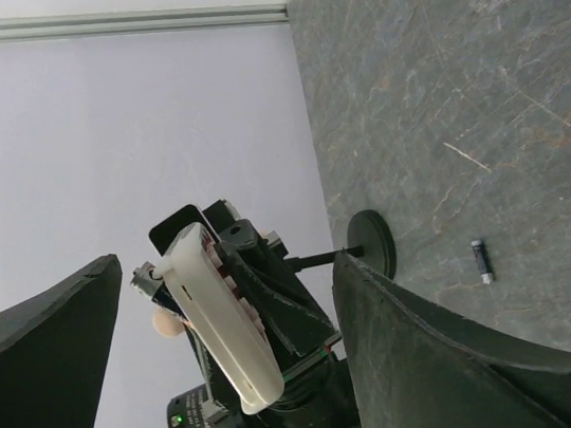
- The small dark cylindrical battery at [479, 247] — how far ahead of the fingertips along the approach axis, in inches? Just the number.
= 6.9
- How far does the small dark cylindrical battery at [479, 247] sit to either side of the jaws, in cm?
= right 24.9
